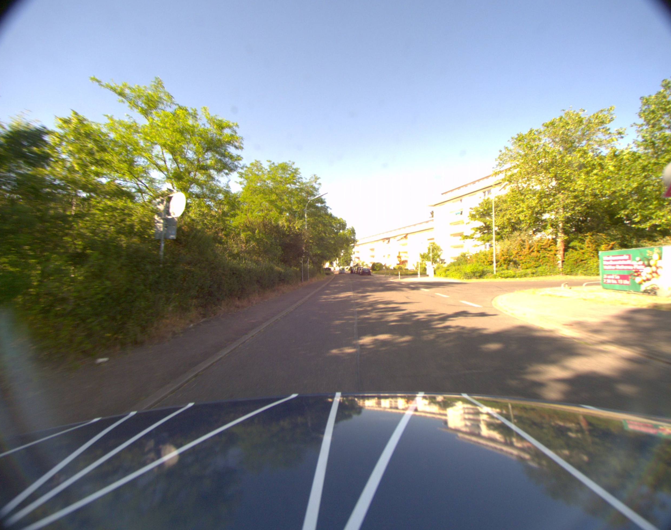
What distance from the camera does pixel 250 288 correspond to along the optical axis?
34.4 feet

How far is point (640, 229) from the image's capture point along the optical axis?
2267cm

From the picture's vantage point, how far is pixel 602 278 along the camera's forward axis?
43.2ft

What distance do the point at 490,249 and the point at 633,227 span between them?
12.4 m

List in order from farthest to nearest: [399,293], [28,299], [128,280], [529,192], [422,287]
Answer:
1. [529,192]
2. [422,287]
3. [399,293]
4. [128,280]
5. [28,299]

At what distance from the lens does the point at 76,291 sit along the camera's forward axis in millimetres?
4023

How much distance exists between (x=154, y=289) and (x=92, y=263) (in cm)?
115

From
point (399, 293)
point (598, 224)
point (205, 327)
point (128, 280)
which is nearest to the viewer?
point (128, 280)

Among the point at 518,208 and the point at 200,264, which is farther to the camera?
the point at 518,208

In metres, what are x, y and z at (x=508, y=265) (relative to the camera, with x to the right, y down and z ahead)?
(16.57, 0.11, 23.24)

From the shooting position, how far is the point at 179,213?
5535mm

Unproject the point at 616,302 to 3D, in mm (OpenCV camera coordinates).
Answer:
(7973, 1085, 6830)

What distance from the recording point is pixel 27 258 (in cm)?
369

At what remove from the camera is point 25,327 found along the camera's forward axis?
345 cm

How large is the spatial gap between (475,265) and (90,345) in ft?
85.8

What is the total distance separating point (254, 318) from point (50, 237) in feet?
16.8

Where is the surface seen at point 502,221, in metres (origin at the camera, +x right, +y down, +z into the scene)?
(20.97, -5.41, 30.63)

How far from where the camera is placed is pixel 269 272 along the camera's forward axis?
13.0 metres

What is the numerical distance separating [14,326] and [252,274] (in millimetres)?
7734

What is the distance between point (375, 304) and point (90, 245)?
26.1ft

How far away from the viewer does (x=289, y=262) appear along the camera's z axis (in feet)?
56.6

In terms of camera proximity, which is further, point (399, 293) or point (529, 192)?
point (529, 192)

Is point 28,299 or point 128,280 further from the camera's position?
point 128,280
